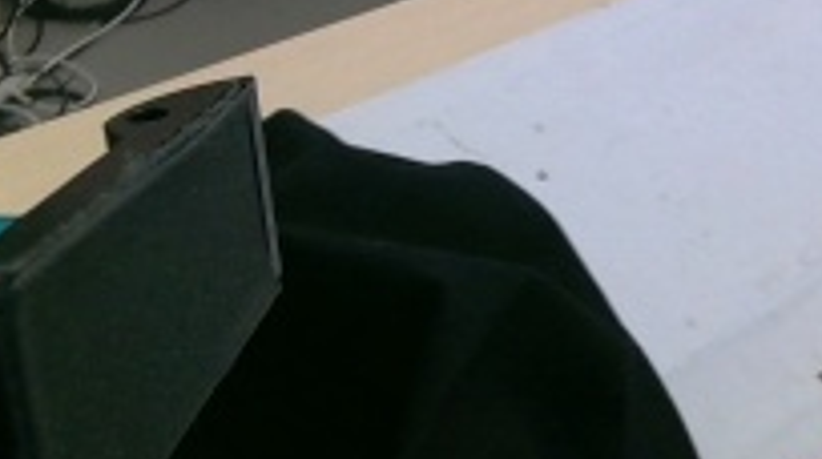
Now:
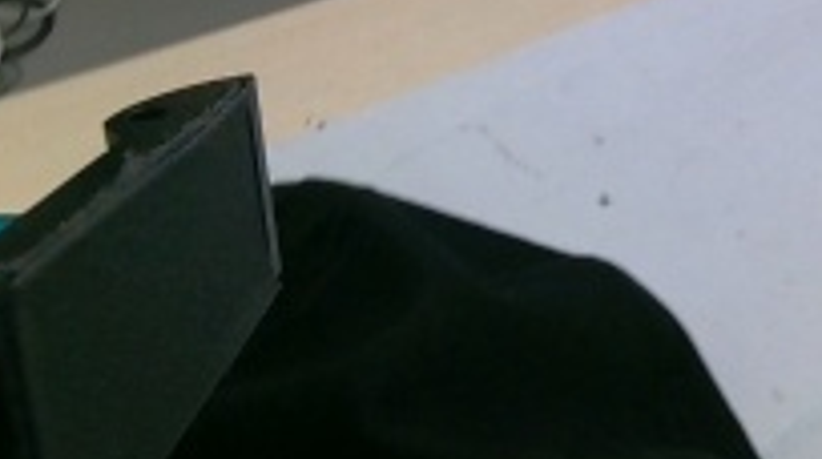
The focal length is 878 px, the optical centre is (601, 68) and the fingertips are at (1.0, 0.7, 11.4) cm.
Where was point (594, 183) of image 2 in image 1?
[533, 162]
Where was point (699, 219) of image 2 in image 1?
[626, 186]
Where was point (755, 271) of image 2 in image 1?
[675, 226]
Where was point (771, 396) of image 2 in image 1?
[684, 324]
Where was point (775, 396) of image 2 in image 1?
[688, 323]
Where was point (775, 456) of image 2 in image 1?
[685, 373]
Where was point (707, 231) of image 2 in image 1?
[633, 195]
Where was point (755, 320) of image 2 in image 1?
[672, 264]
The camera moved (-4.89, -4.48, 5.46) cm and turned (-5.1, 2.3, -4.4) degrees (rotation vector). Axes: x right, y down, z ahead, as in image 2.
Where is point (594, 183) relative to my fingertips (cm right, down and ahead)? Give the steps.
Match in image 1: (533, 162)
Lens distortion: small
Without the rotation = (533, 162) rotated by (5.1, -2.3, 4.4) degrees = (494, 77)
Disparity in y = 77 - 183 = -106 px
Pixels from centre = 77 - 68 = 9 px
Depth = (focal length * move down - pixels from centre * move ahead) / disparity = (878 * (-4.48) - 9 * 5.46) / (-106) = (-3933.44 - 49.14) / (-106) = -3982.58 / (-106) = 37.6 cm
Right of the camera = (x - centre x) * depth / focal length = (594 - 601) * 37.6 / 878 = -0.3 cm
Down from the camera = (y - centre y) * depth / focal length = (183 - 68) * 37.6 / 878 = 4.9 cm
Offset = (right, down, depth) - fingertips = (-0.3, 4.9, 37.6) - (1.0, 0.7, 11.4) = (-1.3, 4.2, 26.2) cm
Between the fingers? no
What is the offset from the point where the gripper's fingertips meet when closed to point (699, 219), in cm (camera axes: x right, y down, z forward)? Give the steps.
Match in image 1: (626, 186)
Lens distortion: small
Without the rotation = (626, 186) rotated by (5.1, -2.3, 4.4) degrees = (585, 107)
Disparity in x = 585 - 699 = -114 px
Pixels from centre = 585 - 601 = -16 px
Depth = (focal length * move right - pixels from centre * move ahead) / disparity = (878 * (-4.89) - (-16) * 5.46) / (-114) = (-4293.42 - (-87.36)) / (-114) = -4206.06 / (-114) = 36.9 cm
Right of the camera = (x - centre x) * depth / focal length = (699 - 601) * 36.9 / 878 = 4.1 cm
Down from the camera = (y - centre y) * depth / focal length = (219 - 68) * 36.9 / 878 = 6.3 cm
Offset = (right, down, depth) - fingertips = (4.1, 6.3, 36.9) - (1.0, 0.7, 11.4) = (3.1, 5.6, 25.5) cm
Between the fingers? no
